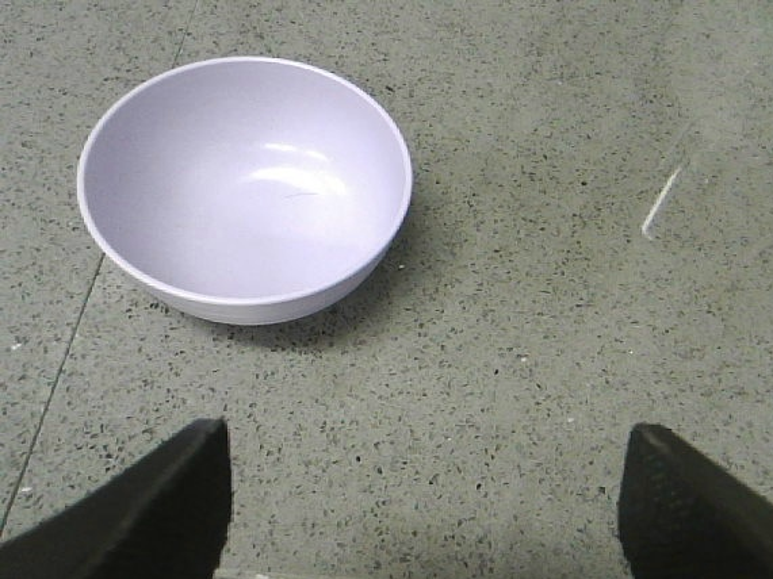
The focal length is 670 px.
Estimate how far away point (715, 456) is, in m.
0.300
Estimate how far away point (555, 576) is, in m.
0.265
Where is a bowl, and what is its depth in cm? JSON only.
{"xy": [245, 183], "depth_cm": 32.6}
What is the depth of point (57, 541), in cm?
7.6
